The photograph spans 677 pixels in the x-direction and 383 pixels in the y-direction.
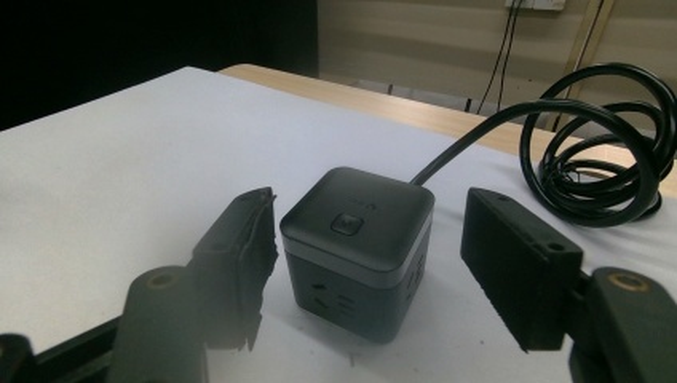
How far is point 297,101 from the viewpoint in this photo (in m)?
0.400

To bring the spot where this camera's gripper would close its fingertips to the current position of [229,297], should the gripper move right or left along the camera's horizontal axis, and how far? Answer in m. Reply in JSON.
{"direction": "left", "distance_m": 0.031}

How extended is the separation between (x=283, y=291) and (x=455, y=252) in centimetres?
10.6

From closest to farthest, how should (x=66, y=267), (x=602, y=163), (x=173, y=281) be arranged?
(x=173, y=281)
(x=66, y=267)
(x=602, y=163)

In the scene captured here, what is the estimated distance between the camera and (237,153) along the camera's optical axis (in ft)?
1.042

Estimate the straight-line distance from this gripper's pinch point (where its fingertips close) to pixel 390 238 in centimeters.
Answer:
3.9

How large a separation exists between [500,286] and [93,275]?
0.760 ft

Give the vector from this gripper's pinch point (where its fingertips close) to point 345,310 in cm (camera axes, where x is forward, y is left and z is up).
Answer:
(5.2, 0.5, -5.0)

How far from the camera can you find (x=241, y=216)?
0.275 ft

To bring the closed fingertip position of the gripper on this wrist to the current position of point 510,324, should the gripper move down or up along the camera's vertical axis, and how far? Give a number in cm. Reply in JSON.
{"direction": "down", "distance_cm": 2.5}

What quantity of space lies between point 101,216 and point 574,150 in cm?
35.8

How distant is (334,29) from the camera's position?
151.8 centimetres

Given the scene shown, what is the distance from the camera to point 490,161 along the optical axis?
0.936ft

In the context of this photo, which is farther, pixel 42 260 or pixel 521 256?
pixel 42 260

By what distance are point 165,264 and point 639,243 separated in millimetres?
293

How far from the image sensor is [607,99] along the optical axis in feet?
3.641

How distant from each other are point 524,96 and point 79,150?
134.4 cm

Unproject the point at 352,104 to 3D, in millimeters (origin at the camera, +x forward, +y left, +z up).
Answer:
(434, -18, 108)

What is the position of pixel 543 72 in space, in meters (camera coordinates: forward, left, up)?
(1.185, -0.707, 0.408)

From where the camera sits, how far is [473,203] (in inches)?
3.91

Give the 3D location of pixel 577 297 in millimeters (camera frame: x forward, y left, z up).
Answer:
(67, -46, -21)

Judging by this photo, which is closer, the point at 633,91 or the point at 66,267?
the point at 66,267

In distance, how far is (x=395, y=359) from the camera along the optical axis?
0.162 m

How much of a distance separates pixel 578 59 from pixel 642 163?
1.209m

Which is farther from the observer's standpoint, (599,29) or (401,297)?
(599,29)

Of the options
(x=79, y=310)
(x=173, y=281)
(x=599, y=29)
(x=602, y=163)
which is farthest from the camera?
(x=599, y=29)

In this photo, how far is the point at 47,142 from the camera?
35.8 cm
